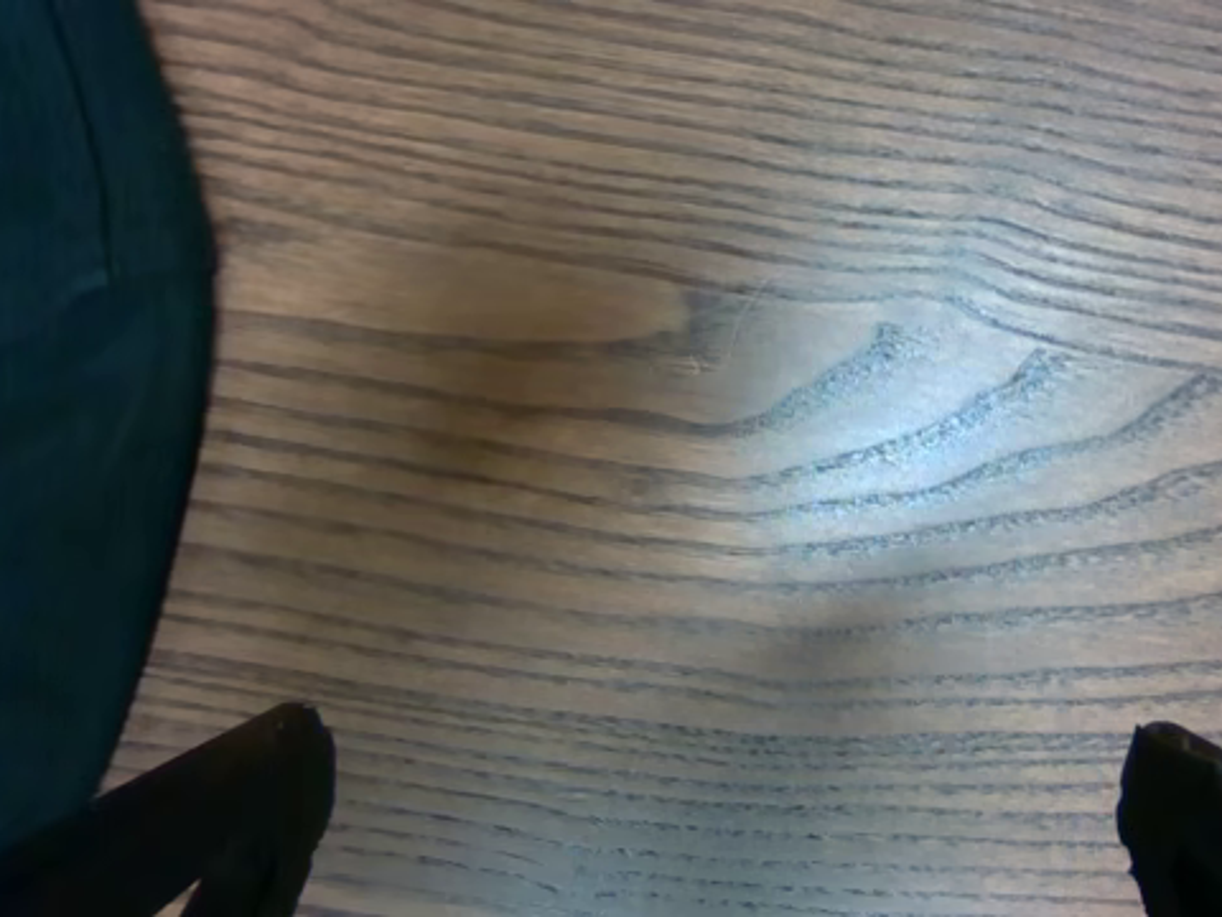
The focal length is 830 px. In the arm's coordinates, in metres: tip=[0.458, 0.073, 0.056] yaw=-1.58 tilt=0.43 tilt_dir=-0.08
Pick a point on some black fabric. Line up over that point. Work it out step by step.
Black fabric: at (59, 215)
Going straight down, the gripper lands at: (718, 631)
Offset right in the image: about -0.114 m
Offset up in the image: about 0.074 m
Image right, in the arm's axes = (cos(yaw), sin(yaw)) = (cos(-1.58), sin(-1.58)) = (-0.009, -1.000)
Image up, in the arm's axes = (-sin(yaw), cos(yaw)) = (1.000, -0.009)
Move = offset right * image right + offset up * image up = -0.114 * (-0.009, -1.000) + 0.074 * (1.000, -0.009) = (0.075, 0.113) m
New position = tip + move = (0.458, 0.073) + (0.075, 0.113) = (0.533, 0.186) m
Length of the move = sqrt(0.075^2 + 0.113^2) = 0.136 m
Already lined up (within 0.02 m)? 0.136 >= 0.02, so no
